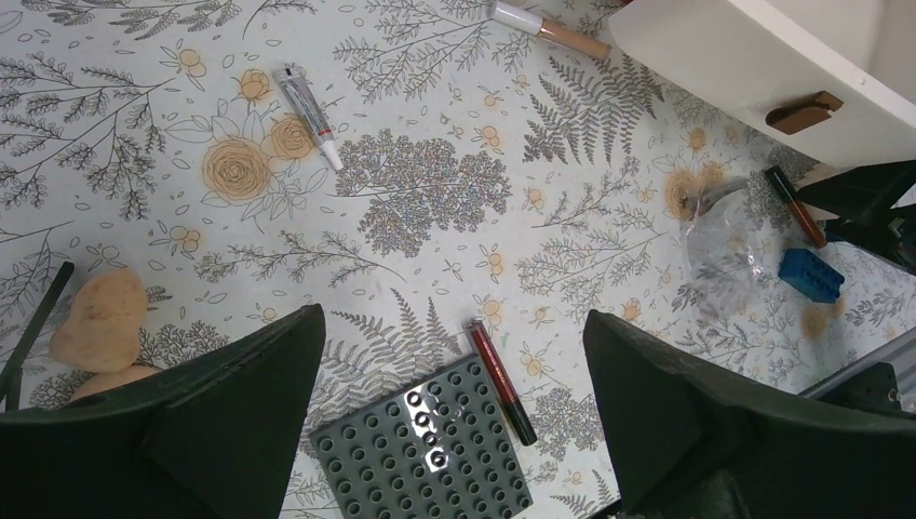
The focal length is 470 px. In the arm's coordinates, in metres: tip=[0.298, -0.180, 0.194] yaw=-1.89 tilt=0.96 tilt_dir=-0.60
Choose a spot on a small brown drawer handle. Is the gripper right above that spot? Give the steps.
Small brown drawer handle: at (806, 112)
Spot straight below the gripper: (360, 301)
Offset right in the image ≈ 0.265 m
Offset up in the image ≈ 0.122 m
Image right, in the arm's axes = (cos(yaw), sin(yaw)) = (cos(-1.89), sin(-1.89)) = (-0.314, -0.949)
Image up, in the arm's axes = (-sin(yaw), cos(yaw)) = (0.949, -0.314)
Move = offset right × image right + offset up × image up = 0.265 × (-0.314, -0.949) + 0.122 × (0.949, -0.314) = (0.033, -0.290) m
Target = tip + move = (0.298, -0.180) + (0.033, -0.290) = (0.331, -0.470) m
Length of the move = √(0.033² + (-0.290)²) = 0.292 m
Lined up (within 0.02 m)? 0.292 ≥ 0.02, so no
